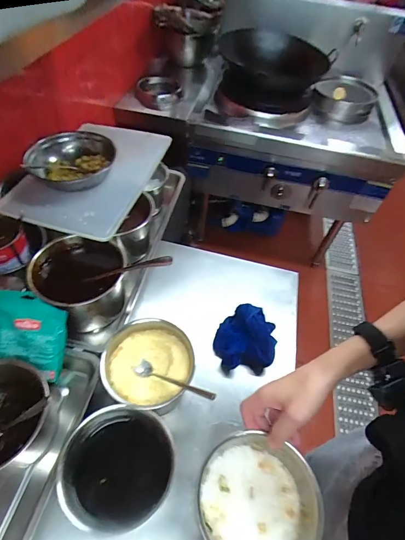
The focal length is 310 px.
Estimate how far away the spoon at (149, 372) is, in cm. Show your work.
Edges: (138, 364), (213, 400)
True size parallel to the image plane ~ 14.0 cm
Size in the image = sqrt((213 - 138)**2 + (400 - 364)**2) = 83 px
Depth = focal length * true size / size in the image = 310 * 14.0 / 83 = 52.3 cm
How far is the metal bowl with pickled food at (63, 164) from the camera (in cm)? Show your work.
Edges: (22, 160), (114, 160)
True size parallel to the image plane ~ 21.9 cm
Size in the image = 114 - 22 = 92 px
Depth = focal length * true size / size in the image = 310 * 21.9 / 92 = 73.8 cm
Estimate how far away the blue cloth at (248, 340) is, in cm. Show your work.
Edges: (254, 305), (254, 375)
True size parallel to the image plane ~ 14.5 cm
Size in the image = 375 - 305 = 70 px
Depth = focal length * true size / size in the image = 310 * 14.5 / 70 = 64.2 cm
